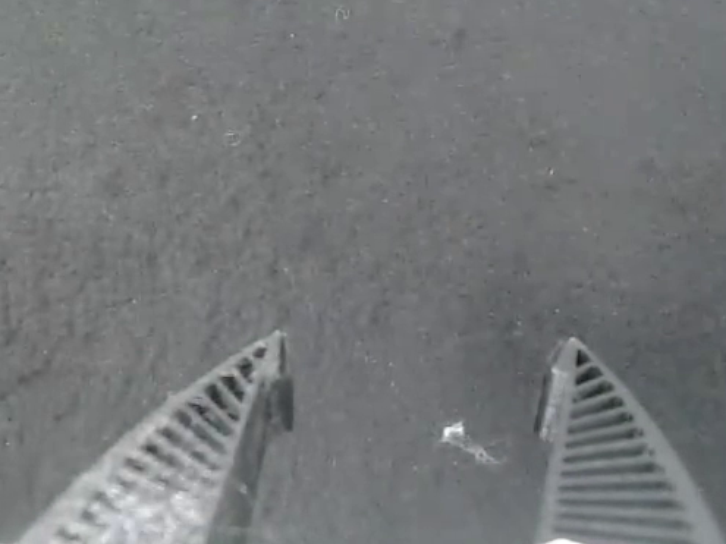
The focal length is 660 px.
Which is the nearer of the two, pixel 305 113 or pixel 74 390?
pixel 74 390

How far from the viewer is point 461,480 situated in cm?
18.4

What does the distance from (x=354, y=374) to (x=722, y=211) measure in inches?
4.68

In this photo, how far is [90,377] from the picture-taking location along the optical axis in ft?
0.68

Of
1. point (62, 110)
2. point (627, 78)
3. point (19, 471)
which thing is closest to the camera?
point (19, 471)

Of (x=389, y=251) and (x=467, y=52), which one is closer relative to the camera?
(x=389, y=251)

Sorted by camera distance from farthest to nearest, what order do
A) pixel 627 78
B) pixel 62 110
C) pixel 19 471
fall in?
1. pixel 62 110
2. pixel 627 78
3. pixel 19 471

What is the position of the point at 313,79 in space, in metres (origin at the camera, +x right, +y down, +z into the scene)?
(-0.018, -0.068, 0.235)

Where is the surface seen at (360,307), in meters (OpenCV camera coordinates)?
(-0.001, 0.011, 0.204)

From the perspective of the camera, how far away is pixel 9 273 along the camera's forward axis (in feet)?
0.73

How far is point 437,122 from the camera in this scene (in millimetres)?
223

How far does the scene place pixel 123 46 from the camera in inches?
9.83

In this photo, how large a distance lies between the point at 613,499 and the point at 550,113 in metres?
0.15

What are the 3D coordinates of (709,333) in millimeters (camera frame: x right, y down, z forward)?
(96, 17, 190)

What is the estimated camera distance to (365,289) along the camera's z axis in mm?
206

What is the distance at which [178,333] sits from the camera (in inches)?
8.19

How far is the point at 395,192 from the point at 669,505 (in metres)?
0.14

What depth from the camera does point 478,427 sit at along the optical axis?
188 mm

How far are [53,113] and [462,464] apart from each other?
7.45 inches

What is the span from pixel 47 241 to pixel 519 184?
6.25 inches

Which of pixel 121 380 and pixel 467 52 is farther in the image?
pixel 467 52

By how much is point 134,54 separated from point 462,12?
0.12 meters

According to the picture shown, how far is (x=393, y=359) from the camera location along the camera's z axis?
197 millimetres
